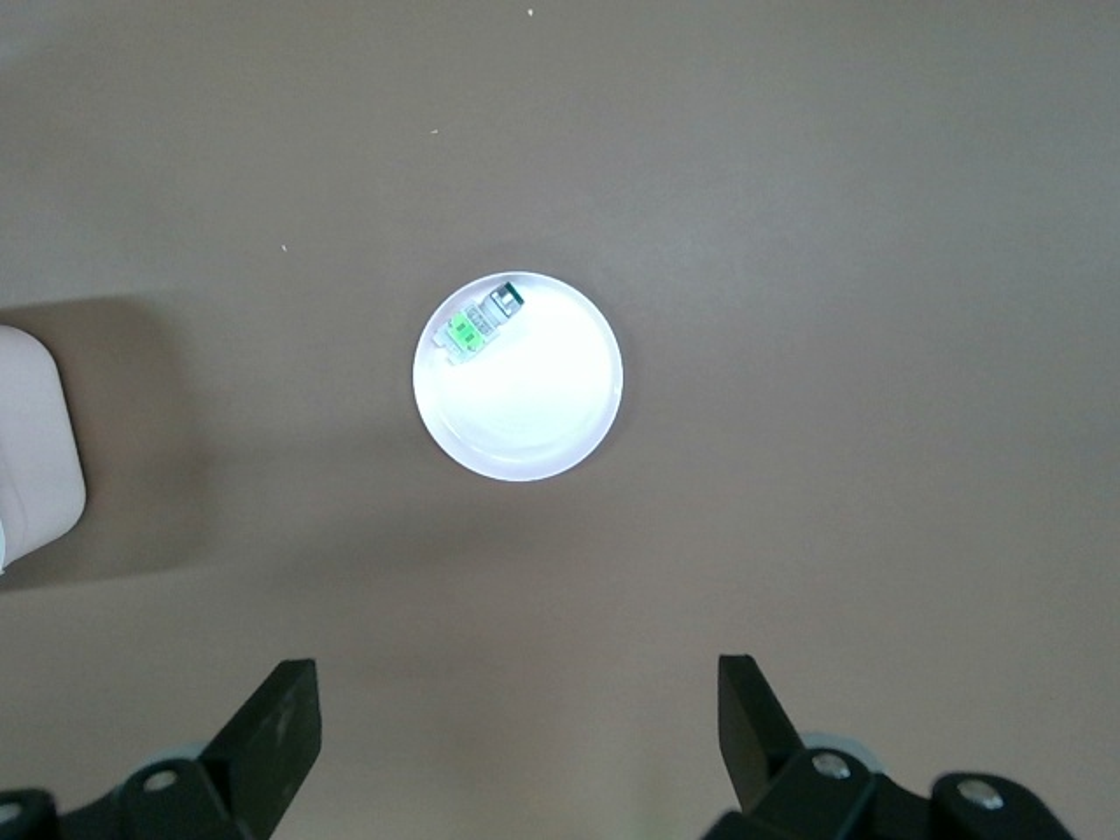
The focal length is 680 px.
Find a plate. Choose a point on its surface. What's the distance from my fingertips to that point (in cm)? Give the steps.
Where the fingertips would meet: at (519, 669), depth ≈ 16.4 cm
Plate: at (518, 412), depth ≈ 61.3 cm
Ahead = object depth − fingertip depth = 61.3 − 16.4 = 44.9 cm
Right of the fingertips ≈ -3.0 cm
Down from the fingertips ≈ -6.9 cm
Distance = √(ahead² + right² + down²) = √(44.9² + (-3.0)² + (-6.9)²) = 45.5 cm
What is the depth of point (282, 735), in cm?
13.0
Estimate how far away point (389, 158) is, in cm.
58.6
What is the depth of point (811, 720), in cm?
65.7
